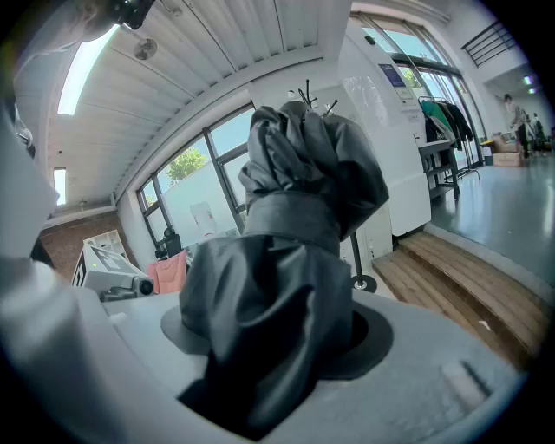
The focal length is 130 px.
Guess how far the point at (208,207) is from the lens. 1.63 m
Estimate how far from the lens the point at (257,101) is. 1.05 m
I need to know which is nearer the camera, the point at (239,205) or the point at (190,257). The point at (239,205)
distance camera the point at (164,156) 1.89 m
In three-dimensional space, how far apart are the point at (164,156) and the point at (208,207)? 1.61 m
